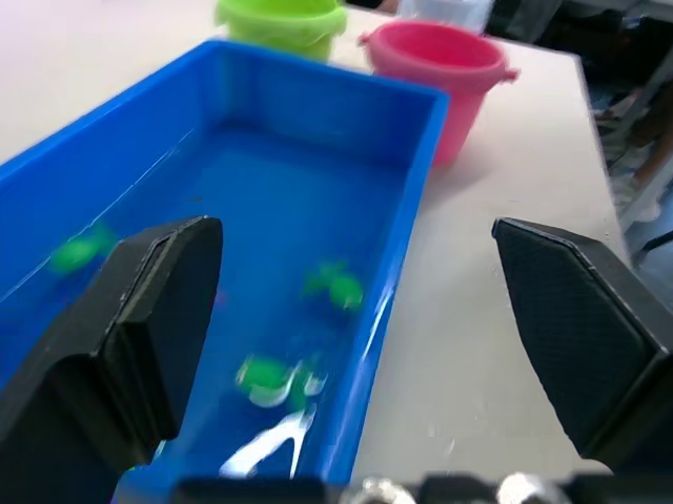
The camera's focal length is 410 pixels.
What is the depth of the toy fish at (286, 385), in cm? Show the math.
True size ≈ 3.8 cm
Edge pixels: (236, 378), (321, 390)
Apparent size = √((321 − 236)² + (390 − 378)²) = 86 px
Depth = focal length × true size ÷ apparent size = 410 × 3.8 ÷ 86 = 18.1 cm
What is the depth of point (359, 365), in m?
0.137
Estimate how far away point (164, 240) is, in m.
0.071
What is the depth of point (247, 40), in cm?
33.5
